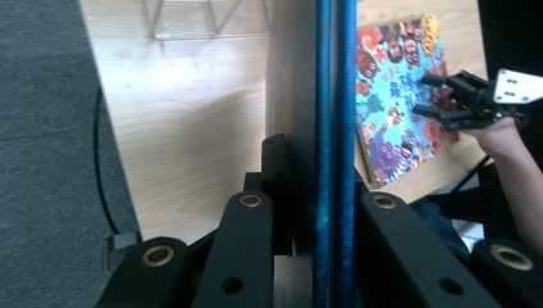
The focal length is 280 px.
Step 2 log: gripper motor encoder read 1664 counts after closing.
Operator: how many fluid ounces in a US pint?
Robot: 16 fluid ounces
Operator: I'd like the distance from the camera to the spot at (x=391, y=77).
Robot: 18.9 in.
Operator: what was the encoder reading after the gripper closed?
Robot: 1664 counts
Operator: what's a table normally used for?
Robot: Putting things on to work or eat
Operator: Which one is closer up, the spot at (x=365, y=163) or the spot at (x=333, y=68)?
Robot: Closer: the spot at (x=333, y=68)
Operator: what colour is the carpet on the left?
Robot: Dark grey
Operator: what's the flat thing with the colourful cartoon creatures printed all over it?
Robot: It looks like a book or notebook with a cartoon-patterned cover.
